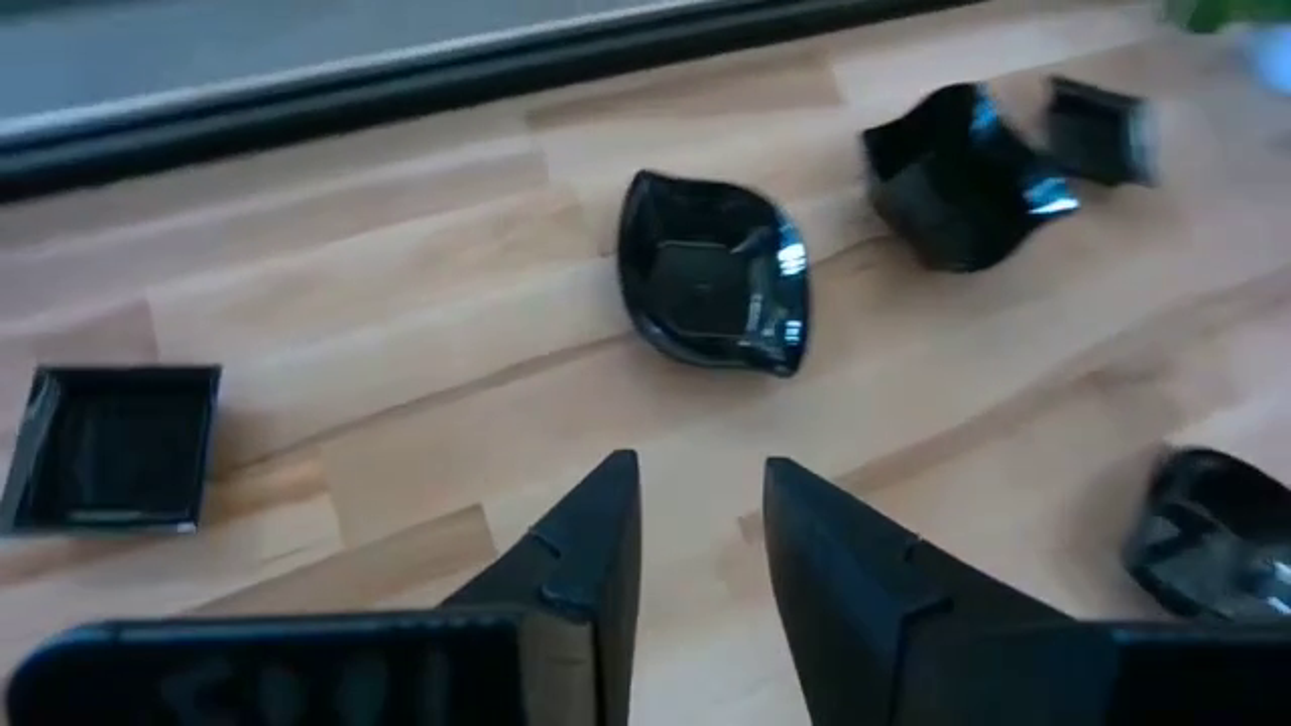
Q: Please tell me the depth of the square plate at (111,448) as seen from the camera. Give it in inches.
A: 9 in
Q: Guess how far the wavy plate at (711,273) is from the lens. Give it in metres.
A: 0.29 m
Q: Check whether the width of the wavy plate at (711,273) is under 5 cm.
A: No
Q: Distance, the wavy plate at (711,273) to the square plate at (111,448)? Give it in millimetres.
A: 244 mm
